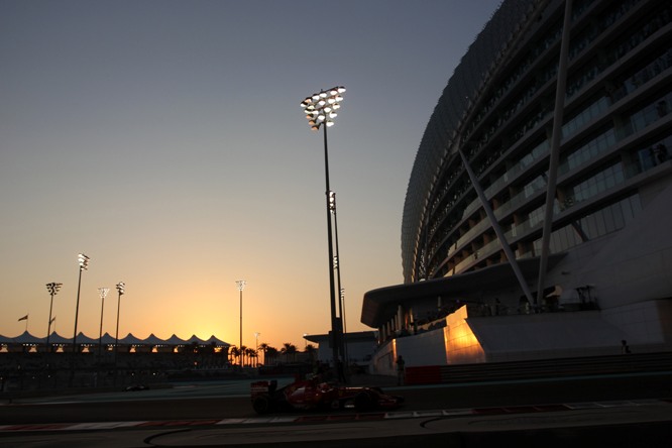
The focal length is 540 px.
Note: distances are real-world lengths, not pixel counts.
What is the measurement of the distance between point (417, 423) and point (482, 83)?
4701cm

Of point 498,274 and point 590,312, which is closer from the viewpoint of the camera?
point 590,312

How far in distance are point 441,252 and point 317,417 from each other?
208 ft

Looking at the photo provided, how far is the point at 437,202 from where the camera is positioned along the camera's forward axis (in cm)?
7175

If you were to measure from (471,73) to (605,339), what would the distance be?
1253 inches

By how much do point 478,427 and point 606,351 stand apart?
2377cm

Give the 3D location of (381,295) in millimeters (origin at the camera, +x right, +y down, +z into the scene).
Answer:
(4711, 7300, 55031)

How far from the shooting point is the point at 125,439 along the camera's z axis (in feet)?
31.1

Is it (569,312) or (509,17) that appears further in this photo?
(509,17)

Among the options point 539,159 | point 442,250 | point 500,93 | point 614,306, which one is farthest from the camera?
point 442,250

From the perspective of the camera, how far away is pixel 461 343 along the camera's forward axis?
34062 mm

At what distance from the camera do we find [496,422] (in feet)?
30.6

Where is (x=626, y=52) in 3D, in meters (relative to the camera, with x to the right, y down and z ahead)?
(19.59, -11.55, 36.22)

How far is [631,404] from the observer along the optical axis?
10945 mm

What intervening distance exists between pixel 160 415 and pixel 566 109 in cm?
3751

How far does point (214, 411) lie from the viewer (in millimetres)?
15672

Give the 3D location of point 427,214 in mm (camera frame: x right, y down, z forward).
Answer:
(13313, -1398, 78188)

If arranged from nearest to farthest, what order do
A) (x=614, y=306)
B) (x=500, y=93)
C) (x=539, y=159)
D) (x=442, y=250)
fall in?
(x=614, y=306)
(x=539, y=159)
(x=500, y=93)
(x=442, y=250)

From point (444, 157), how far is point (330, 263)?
42791mm

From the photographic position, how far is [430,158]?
69500mm

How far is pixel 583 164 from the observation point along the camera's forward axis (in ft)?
126

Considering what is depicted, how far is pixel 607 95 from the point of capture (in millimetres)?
37656

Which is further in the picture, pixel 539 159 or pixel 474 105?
pixel 474 105
